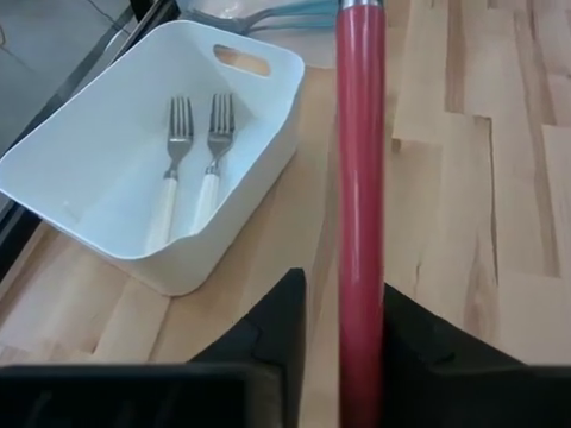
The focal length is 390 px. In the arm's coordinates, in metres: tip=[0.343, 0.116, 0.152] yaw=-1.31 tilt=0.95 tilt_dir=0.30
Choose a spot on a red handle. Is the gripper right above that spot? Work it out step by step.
Red handle: pixel (359, 30)
Where the gripper would land: (329, 284)
Gap right in the image ≈ 0.005 m
Gap up in the image ≈ 0.020 m
Image right, in the arm's axes = (cos(yaw), sin(yaw)) = (cos(-1.31), sin(-1.31)) = (0.258, -0.966)
Image up, in the arm's axes = (-sin(yaw), cos(yaw)) = (0.966, 0.258)
Move = gap right × image right + gap up × image up = 0.005 × (0.258, -0.966) + 0.020 × (0.966, 0.258) = (0.021, 0.000) m
New position = tip + move = (0.343, 0.116) + (0.021, 0.000) = (0.364, 0.116) m
Distance to move = √(0.021² + 0.000²) = 0.021 m
Lined up (within 0.02 m)? 0.021 ≥ 0.02, so no
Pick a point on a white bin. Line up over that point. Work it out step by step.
White bin: pixel (80, 172)
Where the gripper would land: (329, 284)
Gap right in the image ≈ -0.184 m
Gap up in the image ≈ 0.152 m
Image right, in the arm's axes = (cos(yaw), sin(yaw)) = (cos(-1.31), sin(-1.31)) = (0.258, -0.966)
Image up, in the arm's axes = (-sin(yaw), cos(yaw)) = (0.966, 0.258)
Move = gap right × image right + gap up × image up = -0.184 × (0.258, -0.966) + 0.152 × (0.966, 0.258) = (0.099, 0.217) m
New position = tip + move = (0.343, 0.116) + (0.099, 0.217) = (0.442, 0.333) m
Distance to move = √(0.099² + 0.217²) = 0.239 m
Lined up before moving (within 0.02 m)? 0.239 ≥ 0.02, so no
